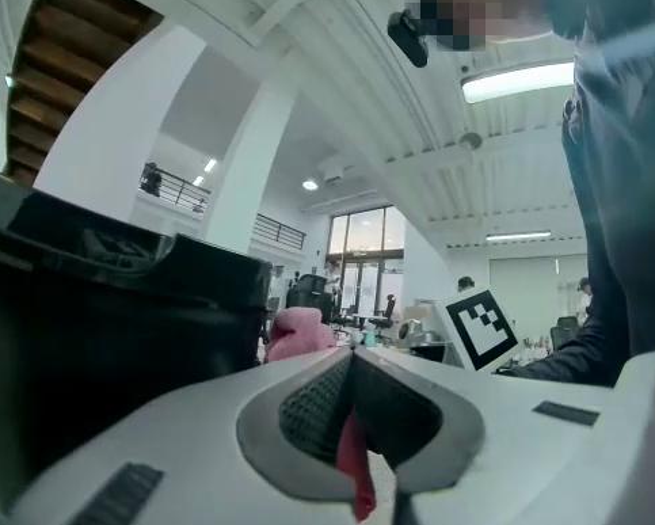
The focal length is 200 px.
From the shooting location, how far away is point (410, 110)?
1548 millimetres

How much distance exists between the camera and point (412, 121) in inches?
65.51

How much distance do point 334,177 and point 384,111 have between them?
458.4 cm

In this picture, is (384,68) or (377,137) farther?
(377,137)

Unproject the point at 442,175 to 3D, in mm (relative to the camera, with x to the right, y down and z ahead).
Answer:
(1544, -1168, 2350)

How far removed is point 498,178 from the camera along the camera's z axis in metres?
2.073

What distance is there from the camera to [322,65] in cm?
127.4

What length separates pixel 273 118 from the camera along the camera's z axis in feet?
3.625

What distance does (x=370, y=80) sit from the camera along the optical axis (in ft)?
4.398

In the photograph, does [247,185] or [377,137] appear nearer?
[247,185]

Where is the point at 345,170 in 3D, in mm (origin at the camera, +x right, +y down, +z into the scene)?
(509, -2831, 5870)

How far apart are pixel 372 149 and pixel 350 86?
0.759 meters

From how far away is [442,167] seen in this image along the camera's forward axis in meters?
1.977

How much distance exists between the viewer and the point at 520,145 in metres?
1.307

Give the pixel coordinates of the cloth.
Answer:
[296, 331]

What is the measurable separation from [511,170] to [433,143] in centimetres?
118.6

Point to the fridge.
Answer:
[73, 326]

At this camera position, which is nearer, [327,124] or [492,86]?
[492,86]

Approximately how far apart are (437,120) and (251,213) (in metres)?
1.919
